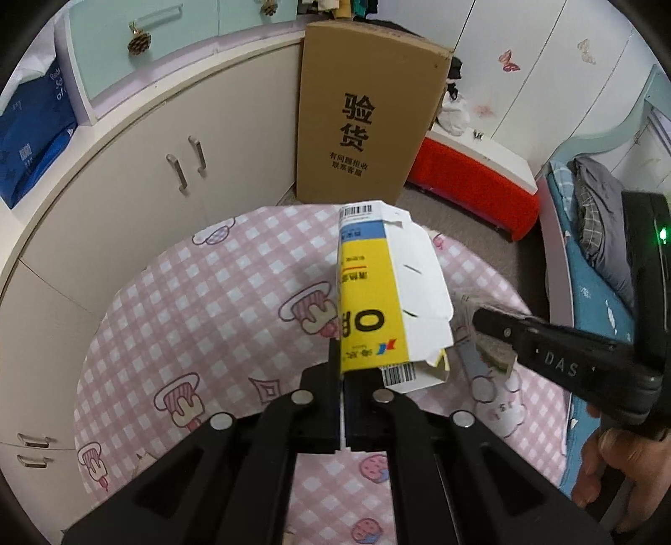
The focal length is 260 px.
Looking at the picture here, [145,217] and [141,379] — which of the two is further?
[145,217]

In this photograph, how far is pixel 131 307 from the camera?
0.198 m

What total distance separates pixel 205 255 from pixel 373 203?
183 mm

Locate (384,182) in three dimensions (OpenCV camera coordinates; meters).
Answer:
(0.181, -0.376, 0.931)

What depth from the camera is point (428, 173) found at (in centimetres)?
115.7

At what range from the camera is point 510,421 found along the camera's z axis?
19.2cm

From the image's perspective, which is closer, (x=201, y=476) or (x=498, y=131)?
(x=201, y=476)

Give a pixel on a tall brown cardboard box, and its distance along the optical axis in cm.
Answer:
(369, 112), 69.6 cm

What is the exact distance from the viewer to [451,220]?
50.09 inches

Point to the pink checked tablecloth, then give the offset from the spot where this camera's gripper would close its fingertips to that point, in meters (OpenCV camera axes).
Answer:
[201,319], offset (-0.121, 0.000, 0.076)

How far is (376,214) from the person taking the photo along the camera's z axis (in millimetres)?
129

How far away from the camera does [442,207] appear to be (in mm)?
1304

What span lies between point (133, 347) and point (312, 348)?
17.5 centimetres

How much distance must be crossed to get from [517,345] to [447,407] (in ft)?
0.365

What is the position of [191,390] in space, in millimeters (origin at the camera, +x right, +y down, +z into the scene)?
(-122, 93, 177)

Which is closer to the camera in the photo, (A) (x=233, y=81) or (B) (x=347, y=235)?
(B) (x=347, y=235)

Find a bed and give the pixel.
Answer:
(591, 288)

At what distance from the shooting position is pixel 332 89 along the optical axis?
65.7 centimetres

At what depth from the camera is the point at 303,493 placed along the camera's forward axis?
15.2 cm

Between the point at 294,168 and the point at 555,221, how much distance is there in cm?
128.8
